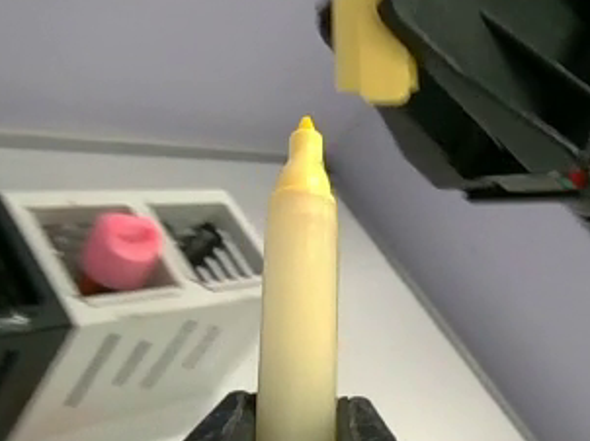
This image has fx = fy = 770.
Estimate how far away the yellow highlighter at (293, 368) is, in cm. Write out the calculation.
True size ≈ 1.3 cm
Edge pixels: (260, 367), (337, 370)
Size in the image = sqrt((337 - 260)^2 + (370 - 367)^2) = 77 px
Depth = focal length * true size / size in the image = 770 * 1.3 / 77 = 13.0 cm
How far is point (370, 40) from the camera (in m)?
0.20
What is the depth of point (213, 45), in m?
0.79
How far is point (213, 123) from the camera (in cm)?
88.4
